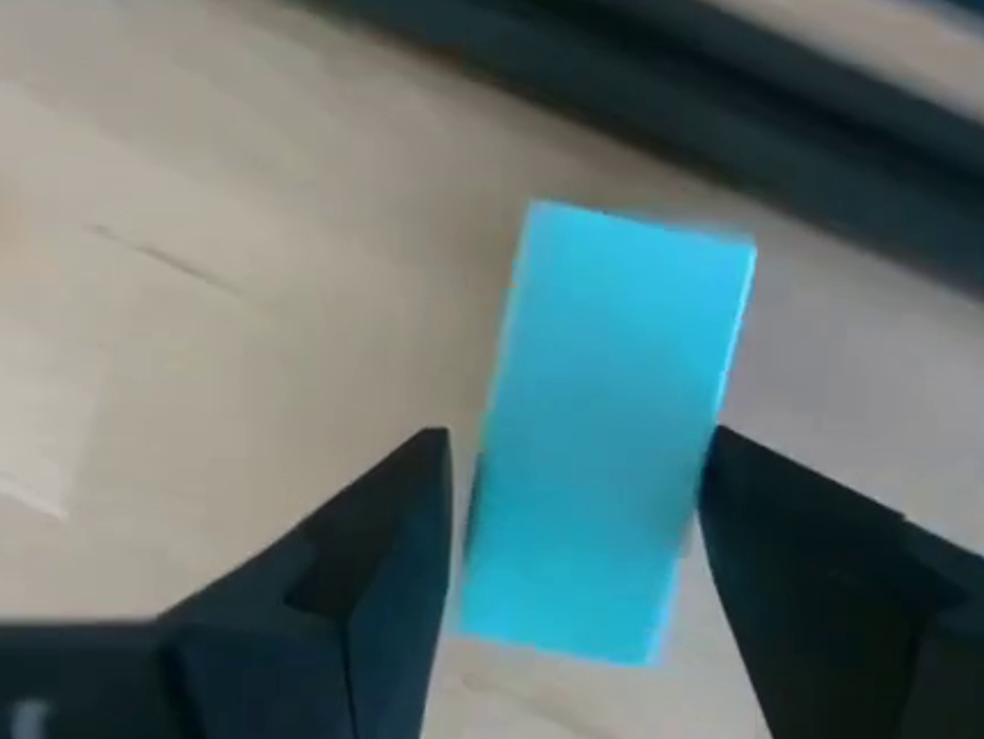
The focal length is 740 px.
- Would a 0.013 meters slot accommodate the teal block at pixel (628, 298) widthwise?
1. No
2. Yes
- 1
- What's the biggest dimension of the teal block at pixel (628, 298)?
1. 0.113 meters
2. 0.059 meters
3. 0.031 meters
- 2
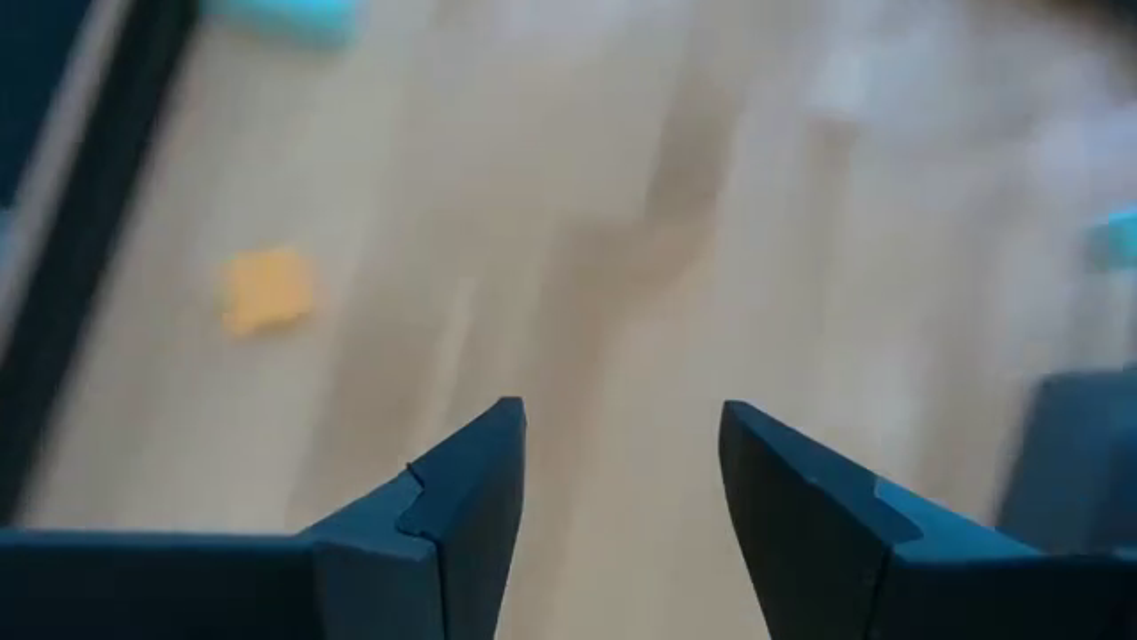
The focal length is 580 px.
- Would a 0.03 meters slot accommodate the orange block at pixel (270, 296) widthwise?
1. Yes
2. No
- 2
